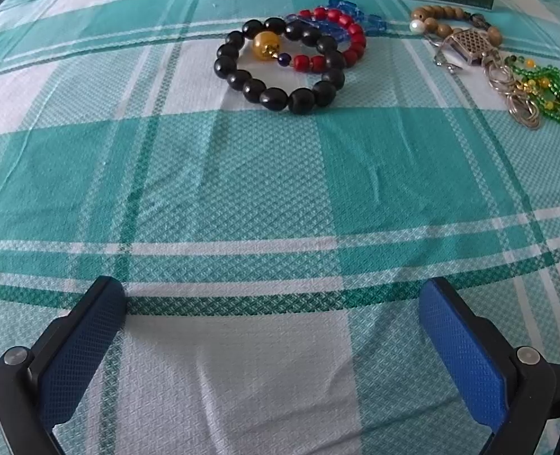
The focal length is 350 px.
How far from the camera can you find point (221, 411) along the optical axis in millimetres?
95

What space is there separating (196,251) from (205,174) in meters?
0.036

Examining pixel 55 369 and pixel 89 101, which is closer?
pixel 55 369

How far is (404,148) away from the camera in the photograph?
0.151 m

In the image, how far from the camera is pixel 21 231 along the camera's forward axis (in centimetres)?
12.3

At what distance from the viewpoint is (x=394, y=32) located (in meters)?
0.209

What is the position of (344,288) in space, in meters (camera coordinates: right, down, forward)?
(0.022, 0.021, 0.117)

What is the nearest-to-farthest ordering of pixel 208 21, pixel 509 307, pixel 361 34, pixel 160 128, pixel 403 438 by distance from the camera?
pixel 403 438, pixel 509 307, pixel 160 128, pixel 361 34, pixel 208 21

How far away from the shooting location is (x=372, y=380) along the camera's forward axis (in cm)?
10.1

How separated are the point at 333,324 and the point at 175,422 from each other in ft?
0.197

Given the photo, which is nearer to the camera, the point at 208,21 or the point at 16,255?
the point at 16,255

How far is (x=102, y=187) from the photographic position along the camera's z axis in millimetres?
137

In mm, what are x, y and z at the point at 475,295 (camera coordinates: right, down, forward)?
(73, 28, 115)

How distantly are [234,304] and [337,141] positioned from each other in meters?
0.085

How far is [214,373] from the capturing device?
0.102m

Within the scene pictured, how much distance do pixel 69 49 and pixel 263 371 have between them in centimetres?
24.9

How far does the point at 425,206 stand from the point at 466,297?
0.136 ft

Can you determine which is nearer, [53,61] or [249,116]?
[249,116]

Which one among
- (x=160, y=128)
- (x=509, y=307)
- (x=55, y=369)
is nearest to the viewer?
(x=55, y=369)

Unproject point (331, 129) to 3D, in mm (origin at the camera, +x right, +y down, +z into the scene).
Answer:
(24, -45, 155)

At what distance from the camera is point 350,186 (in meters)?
0.140

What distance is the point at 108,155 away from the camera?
0.477 ft

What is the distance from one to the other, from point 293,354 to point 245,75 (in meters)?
0.132
